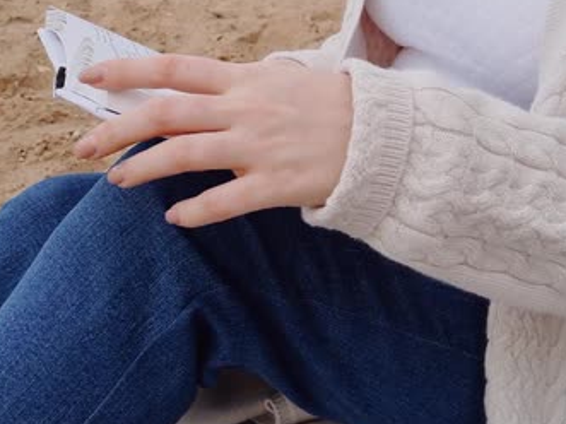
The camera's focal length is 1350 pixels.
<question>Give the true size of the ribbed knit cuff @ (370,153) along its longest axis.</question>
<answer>105 mm</answer>
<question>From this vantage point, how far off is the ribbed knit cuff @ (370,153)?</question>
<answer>842 mm</answer>
